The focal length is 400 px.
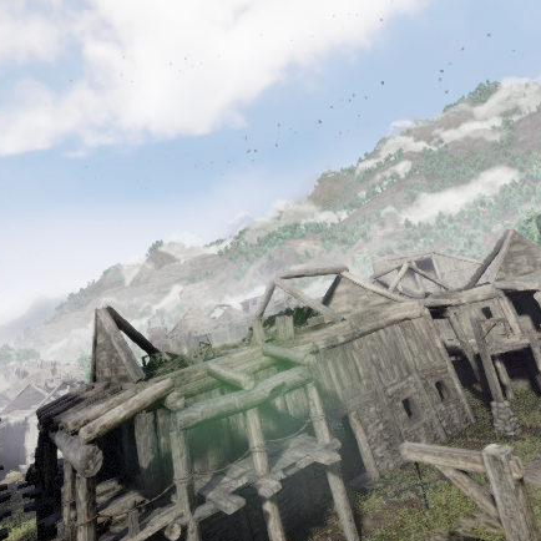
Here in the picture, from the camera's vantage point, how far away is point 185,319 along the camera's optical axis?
63858 mm

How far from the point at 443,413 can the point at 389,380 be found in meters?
3.27

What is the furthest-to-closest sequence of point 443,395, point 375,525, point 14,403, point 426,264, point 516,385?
point 14,403, point 426,264, point 516,385, point 443,395, point 375,525

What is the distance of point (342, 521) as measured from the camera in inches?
496

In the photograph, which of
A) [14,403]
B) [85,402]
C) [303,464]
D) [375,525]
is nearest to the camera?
[303,464]

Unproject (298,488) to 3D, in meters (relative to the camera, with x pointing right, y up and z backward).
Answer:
(0.88, -7.31, -14.49)

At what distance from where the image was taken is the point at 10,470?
143 feet

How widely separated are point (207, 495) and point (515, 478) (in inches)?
320

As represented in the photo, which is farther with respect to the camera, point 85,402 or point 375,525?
point 85,402

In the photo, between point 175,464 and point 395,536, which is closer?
point 175,464

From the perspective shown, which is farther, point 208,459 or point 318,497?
point 318,497

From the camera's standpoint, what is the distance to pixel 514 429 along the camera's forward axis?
18.0 metres

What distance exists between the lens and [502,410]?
59.5ft

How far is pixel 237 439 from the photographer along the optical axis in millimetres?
13786

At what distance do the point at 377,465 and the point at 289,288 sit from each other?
852cm

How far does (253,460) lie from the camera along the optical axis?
1179cm

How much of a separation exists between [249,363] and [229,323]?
46020 mm

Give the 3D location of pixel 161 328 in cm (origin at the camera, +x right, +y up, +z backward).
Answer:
(-2009, -1040, -7284)

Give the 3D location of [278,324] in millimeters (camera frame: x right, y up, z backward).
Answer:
(264, -2158, -16608)

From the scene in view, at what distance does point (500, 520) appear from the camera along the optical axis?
553 cm

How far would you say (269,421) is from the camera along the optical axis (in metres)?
14.6

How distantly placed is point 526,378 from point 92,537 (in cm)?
2330

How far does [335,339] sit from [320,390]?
7.16 ft
